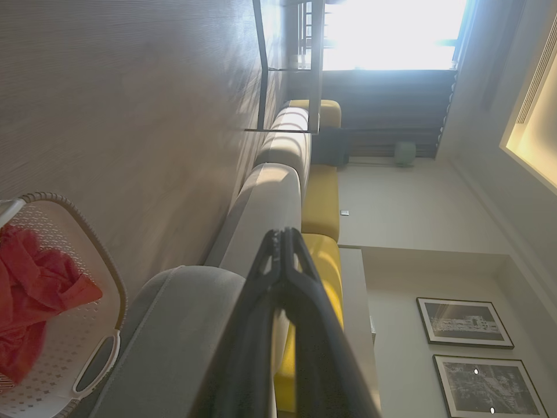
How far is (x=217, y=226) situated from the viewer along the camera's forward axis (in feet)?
4.497

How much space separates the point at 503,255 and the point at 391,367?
1480 mm

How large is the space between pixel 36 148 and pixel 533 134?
10.580ft

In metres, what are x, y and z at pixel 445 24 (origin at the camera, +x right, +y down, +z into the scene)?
(1.892, -2.096, 3.005)

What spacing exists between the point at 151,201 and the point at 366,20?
344.1 centimetres

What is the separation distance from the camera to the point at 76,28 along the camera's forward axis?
22.03 inches

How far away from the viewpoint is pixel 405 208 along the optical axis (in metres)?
3.099

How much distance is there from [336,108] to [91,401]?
2961 millimetres

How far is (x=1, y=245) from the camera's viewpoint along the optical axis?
1.287ft

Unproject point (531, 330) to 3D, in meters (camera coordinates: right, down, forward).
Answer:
(1.975, 0.955, 2.090)

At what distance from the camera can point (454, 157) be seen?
363.8 centimetres

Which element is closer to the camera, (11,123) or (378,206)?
(11,123)

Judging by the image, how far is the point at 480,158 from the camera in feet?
10.436

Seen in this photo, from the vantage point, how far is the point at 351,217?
3051 millimetres

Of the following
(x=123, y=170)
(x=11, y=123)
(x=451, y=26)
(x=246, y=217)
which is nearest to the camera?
(x=11, y=123)

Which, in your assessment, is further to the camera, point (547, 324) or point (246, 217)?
point (547, 324)

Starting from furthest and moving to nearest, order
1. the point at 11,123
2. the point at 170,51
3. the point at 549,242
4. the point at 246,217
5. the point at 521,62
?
the point at 521,62 > the point at 549,242 > the point at 246,217 > the point at 170,51 > the point at 11,123

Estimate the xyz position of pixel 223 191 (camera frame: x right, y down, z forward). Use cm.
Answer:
(-27.9, -8.9, 143.1)

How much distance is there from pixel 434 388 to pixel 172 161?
88.37 inches

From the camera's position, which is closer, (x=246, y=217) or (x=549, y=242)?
(x=246, y=217)

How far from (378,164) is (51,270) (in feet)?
12.887

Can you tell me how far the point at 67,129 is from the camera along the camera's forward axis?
0.561 m

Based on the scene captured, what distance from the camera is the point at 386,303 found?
2.611 m
